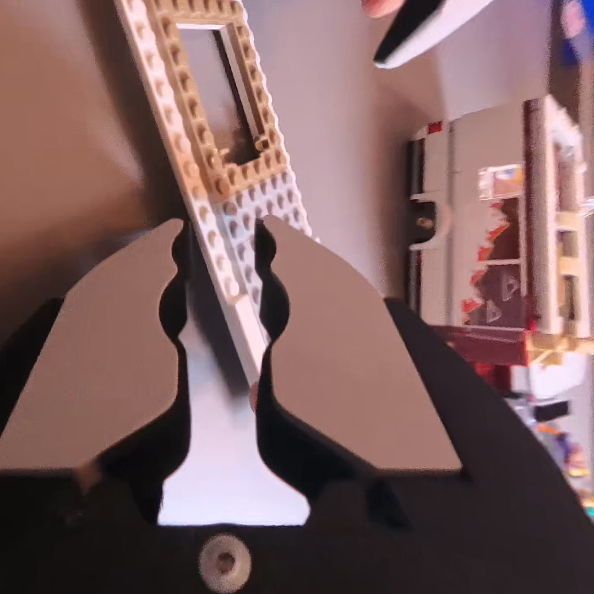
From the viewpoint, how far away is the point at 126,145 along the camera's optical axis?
0.128 metres

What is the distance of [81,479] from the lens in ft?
0.201

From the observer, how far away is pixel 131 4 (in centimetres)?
11.7

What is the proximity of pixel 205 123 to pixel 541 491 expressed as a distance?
12.6cm

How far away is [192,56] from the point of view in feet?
0.478

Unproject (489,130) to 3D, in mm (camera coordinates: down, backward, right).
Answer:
(-87, -236, 95)

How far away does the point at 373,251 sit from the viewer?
237 mm

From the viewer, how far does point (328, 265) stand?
0.107 metres

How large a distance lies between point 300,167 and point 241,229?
0.054 m

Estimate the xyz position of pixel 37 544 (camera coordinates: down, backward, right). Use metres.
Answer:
(0.028, -0.050, -0.030)

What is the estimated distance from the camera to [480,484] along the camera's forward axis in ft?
0.227

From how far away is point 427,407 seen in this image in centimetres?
7.8

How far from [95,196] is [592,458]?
0.613 m

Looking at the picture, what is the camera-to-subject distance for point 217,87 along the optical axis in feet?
0.510

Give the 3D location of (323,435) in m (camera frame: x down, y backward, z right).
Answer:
(0.020, -0.071, 0.003)
